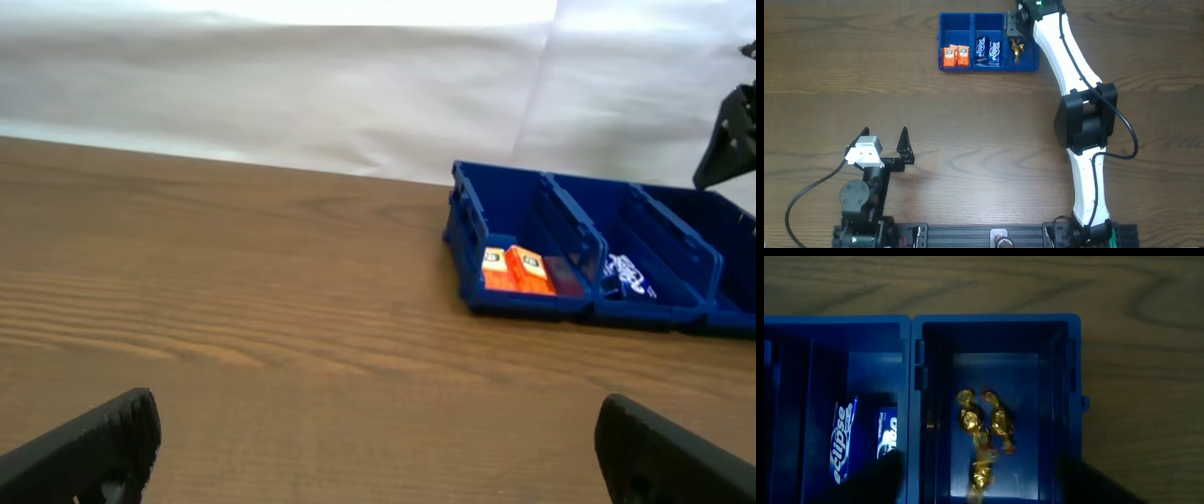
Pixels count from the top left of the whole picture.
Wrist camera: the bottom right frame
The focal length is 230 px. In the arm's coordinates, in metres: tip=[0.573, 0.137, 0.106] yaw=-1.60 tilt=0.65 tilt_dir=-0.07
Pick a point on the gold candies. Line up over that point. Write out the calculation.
Gold candies: pixel (984, 431)
Where the gripper would land: (989, 419)
Error right in the image ≈ -0.005 m
Error up in the image ≈ -0.010 m
Image right, in the arm's axes = (cos(yaw), sin(yaw)) = (cos(-1.60), sin(-1.60)) = (-0.029, -1.000)
Image up, in the arm's axes = (-sin(yaw), cos(yaw)) = (1.000, -0.029)
Move = error right × image right + error up × image up = -0.005 × (-0.029, -1.000) + (-0.010) × (1.000, -0.029) = (-0.010, 0.005) m
Goal = tip + move = (0.573, 0.137) + (-0.010, 0.005) = (0.563, 0.142) m
Length of the move = √((-0.010)² + 0.005²) = 0.011 m
Already lined up (within 0.02 m)? 0.011 < 0.02, so yes
